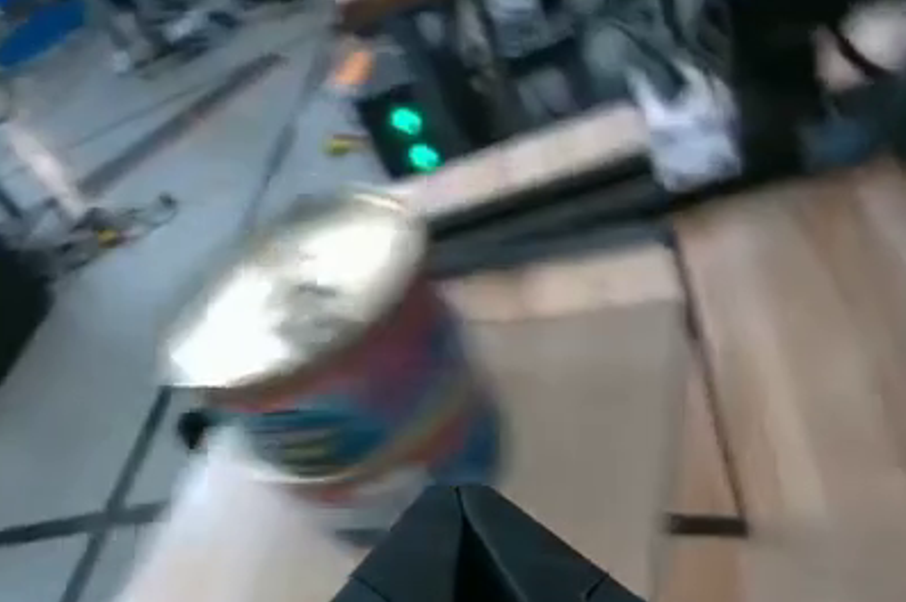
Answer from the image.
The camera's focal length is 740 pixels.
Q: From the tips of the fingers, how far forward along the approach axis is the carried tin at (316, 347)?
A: 87mm more.
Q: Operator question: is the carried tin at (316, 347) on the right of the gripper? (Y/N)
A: N
